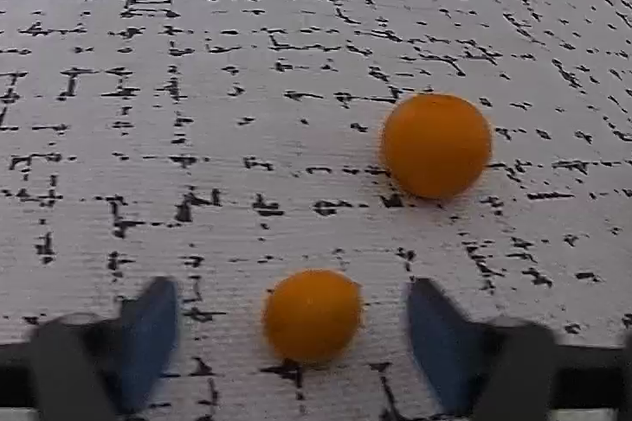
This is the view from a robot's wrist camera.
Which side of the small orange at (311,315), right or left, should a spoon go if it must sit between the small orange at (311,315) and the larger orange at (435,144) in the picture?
right
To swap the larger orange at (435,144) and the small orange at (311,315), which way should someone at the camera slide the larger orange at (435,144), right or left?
left
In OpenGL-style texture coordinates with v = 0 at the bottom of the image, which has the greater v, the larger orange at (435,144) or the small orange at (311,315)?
the larger orange
